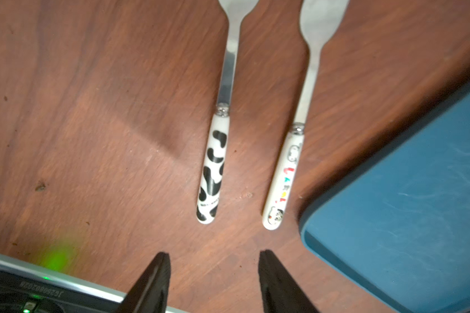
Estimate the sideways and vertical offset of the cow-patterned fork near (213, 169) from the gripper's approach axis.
0.3 cm to the left; 2.1 cm up.
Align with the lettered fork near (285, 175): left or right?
Right.
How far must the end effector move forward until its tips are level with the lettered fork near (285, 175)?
Around 4.5 cm.
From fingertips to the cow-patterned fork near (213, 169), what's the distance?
Around 4.6 cm.
